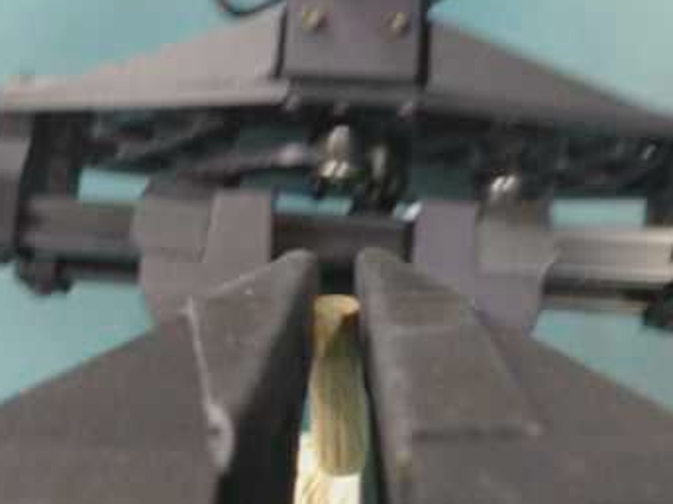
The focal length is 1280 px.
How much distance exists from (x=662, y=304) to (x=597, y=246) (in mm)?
18

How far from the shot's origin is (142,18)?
44.7cm

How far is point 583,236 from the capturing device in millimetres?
229

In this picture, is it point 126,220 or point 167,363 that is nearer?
point 167,363

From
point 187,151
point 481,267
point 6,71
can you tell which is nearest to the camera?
point 481,267

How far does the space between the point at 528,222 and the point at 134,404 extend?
136mm

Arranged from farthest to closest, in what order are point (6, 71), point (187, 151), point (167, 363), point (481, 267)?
1. point (6, 71)
2. point (187, 151)
3. point (481, 267)
4. point (167, 363)

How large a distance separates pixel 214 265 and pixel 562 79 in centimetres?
7.3

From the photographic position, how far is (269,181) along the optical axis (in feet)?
0.814

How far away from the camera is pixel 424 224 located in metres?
0.221

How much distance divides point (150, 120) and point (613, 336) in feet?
0.453

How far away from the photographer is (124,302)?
0.333 m

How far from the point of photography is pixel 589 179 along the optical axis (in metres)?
0.260

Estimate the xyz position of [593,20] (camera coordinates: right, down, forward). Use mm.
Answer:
(88, -79, 433)

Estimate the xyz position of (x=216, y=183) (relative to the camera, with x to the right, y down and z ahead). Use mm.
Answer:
(-24, -14, 252)

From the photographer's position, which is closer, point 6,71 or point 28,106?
point 28,106

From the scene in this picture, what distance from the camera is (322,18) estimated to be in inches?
9.05

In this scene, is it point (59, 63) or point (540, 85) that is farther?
point (59, 63)

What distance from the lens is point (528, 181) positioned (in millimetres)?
253

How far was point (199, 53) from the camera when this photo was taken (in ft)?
0.786

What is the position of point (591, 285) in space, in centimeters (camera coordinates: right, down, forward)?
(4.7, 0.6, 23.4)

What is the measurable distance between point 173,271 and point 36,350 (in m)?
0.117

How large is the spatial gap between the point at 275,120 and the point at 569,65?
0.198 metres
